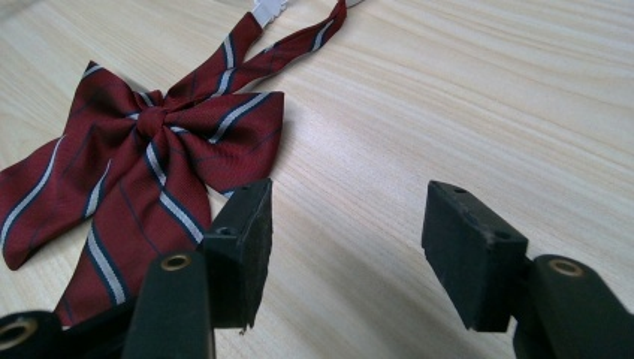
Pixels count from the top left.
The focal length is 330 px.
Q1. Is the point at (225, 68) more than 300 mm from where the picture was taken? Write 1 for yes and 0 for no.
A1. 0

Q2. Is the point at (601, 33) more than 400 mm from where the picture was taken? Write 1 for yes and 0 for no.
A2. 0

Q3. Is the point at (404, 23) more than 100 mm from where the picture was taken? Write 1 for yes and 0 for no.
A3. 1

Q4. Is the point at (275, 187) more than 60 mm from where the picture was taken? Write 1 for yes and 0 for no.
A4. 1

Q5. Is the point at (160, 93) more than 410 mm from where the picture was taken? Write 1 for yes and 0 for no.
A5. 0

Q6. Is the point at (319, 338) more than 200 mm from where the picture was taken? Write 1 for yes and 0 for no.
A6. 0

